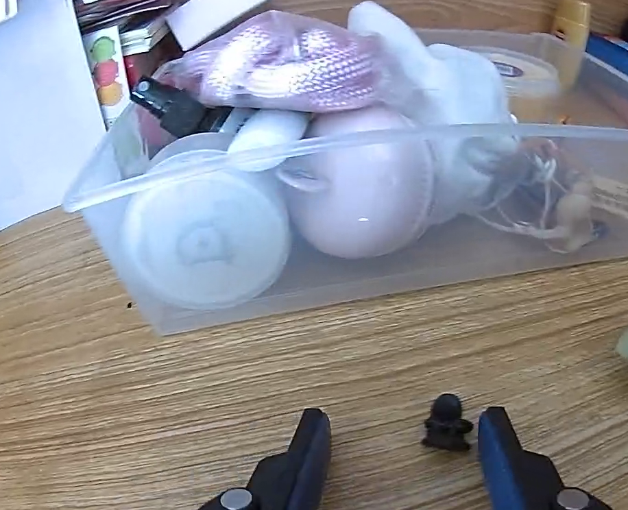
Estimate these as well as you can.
I'm trying to figure out if the tiny black cap at (447, 414) or point (236, 319) is closer to the camera. Which? Tell me briefly.

Should be the tiny black cap at (447, 414).

Camera-to-point (94, 233) range? Use cm. Tell me briefly.

I'd say 13.0 centimetres.

Under 6 centimetres from the camera, point (339, 453)?

Nope.

quick q: point (502, 144) under 6 centimetres from the cam?

Nope.

Point (450, 463) — depth? Use cm. Tell me briefly.

Approximately 11.6 centimetres.

